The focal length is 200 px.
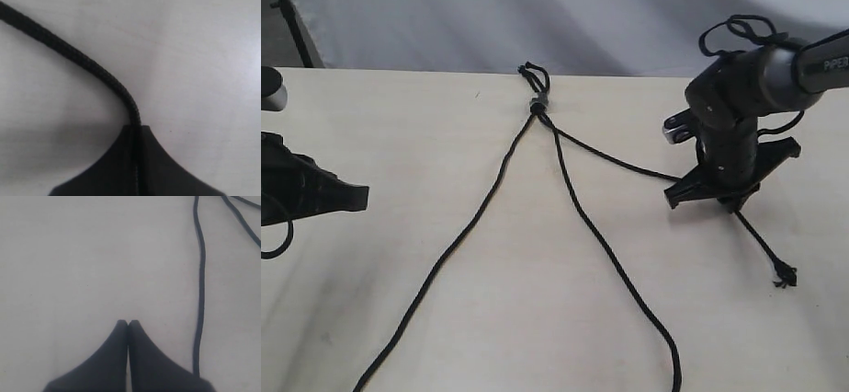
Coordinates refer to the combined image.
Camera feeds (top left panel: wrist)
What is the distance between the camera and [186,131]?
0.13m

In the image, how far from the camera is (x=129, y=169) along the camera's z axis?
0.238 feet

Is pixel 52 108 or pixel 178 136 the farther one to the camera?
pixel 178 136

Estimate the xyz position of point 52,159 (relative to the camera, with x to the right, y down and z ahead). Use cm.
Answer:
(-3.9, 3.5, 10.2)

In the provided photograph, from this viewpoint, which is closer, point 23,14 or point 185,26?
point 23,14

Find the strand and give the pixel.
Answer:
[90, 65]

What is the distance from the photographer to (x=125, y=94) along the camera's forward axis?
4.13 inches

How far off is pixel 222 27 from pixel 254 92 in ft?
0.18

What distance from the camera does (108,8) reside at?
93mm

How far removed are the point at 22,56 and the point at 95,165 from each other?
5.4cm

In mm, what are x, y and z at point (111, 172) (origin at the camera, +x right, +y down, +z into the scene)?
(-6, 28, 68)

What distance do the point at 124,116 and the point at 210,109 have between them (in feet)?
0.19

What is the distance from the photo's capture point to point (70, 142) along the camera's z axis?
0.336 ft

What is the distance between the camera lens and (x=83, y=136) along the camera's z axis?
104 mm

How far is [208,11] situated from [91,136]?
9.3 centimetres

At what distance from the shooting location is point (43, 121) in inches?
3.71

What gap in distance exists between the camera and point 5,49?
83 mm

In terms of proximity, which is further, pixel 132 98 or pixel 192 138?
pixel 192 138
